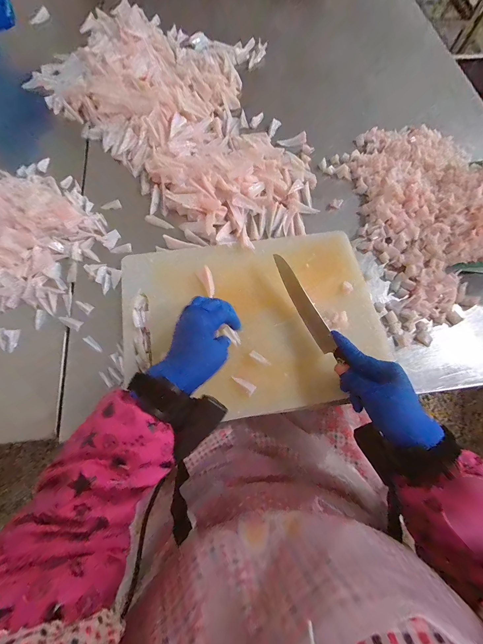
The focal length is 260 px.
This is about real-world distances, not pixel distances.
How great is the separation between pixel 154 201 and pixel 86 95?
0.287m

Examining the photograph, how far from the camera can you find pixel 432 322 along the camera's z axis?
0.416m

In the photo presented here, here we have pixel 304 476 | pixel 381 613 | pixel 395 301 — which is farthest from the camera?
pixel 395 301

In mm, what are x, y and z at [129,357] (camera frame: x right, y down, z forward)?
(-159, 51, 374)

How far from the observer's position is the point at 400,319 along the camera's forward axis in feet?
1.360

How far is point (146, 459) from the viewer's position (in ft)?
0.807

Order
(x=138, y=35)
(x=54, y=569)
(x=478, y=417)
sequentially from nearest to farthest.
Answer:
(x=54, y=569) < (x=138, y=35) < (x=478, y=417)

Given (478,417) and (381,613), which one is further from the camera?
(478,417)

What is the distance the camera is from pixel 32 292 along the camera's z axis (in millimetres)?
398

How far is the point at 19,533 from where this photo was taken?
0.213 metres

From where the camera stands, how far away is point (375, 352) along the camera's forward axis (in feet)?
1.245

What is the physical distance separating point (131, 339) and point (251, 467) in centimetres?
25.0

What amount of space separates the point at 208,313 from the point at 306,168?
0.378 meters

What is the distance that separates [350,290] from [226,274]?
0.197 metres

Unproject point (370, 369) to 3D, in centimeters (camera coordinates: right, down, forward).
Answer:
(15.4, 5.7, 31.5)

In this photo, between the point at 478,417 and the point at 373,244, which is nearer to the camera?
the point at 373,244

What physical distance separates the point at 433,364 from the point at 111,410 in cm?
43.4

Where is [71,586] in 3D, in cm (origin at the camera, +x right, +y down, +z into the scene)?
(-11.9, 18.6, 18.5)

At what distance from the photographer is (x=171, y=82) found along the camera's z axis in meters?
0.545

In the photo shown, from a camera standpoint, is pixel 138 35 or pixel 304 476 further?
pixel 138 35

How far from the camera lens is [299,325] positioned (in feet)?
1.295

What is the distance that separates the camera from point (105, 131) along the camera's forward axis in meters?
0.521

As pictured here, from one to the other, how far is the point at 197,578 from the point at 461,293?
1.683 feet
